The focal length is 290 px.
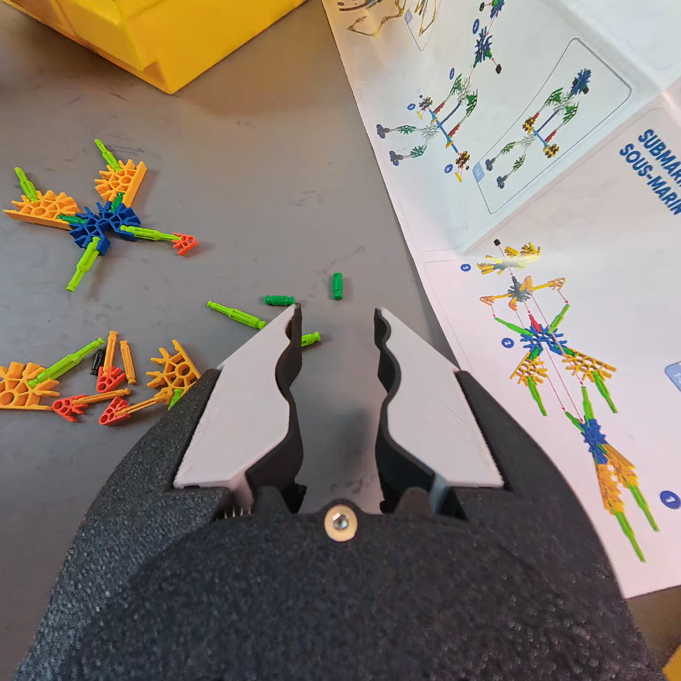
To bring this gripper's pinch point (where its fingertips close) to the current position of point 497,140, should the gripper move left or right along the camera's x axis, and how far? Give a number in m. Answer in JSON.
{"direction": "right", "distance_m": 0.102}

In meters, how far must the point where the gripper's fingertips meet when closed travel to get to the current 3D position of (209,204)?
0.131

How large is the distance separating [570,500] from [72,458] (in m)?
0.200

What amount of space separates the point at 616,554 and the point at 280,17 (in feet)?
1.516

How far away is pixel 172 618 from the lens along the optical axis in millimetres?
41

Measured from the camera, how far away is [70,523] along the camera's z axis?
0.434 feet

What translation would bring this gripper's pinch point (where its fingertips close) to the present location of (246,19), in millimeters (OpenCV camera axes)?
(-81, -261, 93)

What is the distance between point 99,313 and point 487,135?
271 mm

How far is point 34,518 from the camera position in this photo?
0.132 metres

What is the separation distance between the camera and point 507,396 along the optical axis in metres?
0.155

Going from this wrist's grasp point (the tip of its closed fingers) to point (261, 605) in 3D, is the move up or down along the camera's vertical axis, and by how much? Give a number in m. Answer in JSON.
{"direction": "down", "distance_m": 0.054}

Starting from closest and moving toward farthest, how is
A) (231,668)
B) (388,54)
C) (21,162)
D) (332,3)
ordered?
(231,668)
(21,162)
(388,54)
(332,3)

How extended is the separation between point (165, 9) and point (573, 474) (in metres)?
0.366

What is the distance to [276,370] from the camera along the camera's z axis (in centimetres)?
9.4

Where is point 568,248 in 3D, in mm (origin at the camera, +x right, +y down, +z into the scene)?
(130, -53, 163)

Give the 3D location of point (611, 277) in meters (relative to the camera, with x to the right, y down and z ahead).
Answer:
(0.144, -0.033, 0.152)

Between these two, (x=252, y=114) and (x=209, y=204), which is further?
(x=252, y=114)

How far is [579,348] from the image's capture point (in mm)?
155

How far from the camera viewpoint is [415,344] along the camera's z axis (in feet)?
0.351

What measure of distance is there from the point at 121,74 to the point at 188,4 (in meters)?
0.081

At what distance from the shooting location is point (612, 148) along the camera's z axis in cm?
13.7

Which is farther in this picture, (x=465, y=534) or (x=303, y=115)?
(x=303, y=115)

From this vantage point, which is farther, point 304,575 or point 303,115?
point 303,115

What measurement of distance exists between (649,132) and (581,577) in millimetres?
184

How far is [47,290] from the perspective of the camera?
168mm

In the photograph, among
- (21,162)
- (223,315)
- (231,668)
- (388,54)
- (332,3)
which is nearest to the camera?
(231,668)

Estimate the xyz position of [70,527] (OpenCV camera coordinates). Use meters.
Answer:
(-0.125, 0.086, 0.132)
